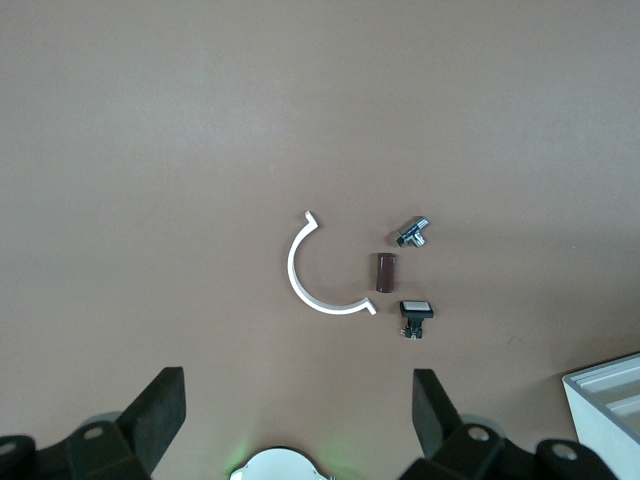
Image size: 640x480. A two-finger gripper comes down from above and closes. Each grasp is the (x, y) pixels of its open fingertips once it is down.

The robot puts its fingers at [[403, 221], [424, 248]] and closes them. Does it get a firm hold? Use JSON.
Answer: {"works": true}

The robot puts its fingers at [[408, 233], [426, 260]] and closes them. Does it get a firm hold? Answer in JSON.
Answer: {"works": false, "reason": "finger_hits_object"}

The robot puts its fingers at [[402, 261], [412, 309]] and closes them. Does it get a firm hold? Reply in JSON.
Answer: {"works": false, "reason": "misses"}

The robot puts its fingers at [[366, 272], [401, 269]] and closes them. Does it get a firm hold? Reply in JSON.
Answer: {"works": true}

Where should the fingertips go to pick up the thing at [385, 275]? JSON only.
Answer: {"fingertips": [[369, 271], [398, 271]]}

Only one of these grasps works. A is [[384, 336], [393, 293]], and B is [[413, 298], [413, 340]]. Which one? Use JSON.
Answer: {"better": "B", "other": "misses"}

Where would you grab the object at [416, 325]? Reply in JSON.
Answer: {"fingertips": [[392, 317], [439, 311]]}

